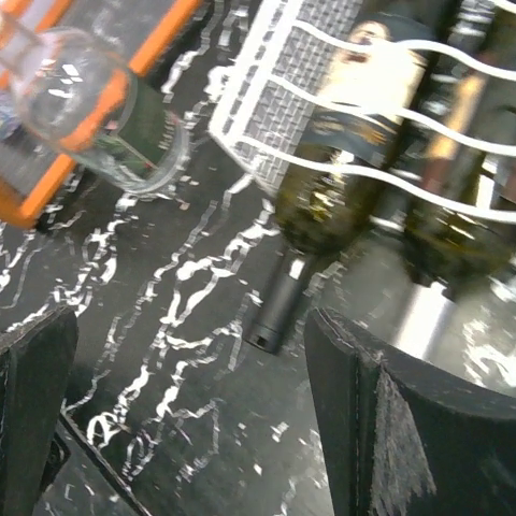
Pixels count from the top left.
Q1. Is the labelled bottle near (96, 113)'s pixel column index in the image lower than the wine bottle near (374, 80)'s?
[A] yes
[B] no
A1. A

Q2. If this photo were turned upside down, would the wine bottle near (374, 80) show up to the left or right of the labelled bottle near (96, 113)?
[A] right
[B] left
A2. B

